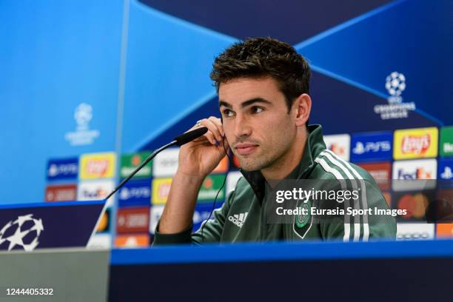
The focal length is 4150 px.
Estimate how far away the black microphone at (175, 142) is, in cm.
683.0
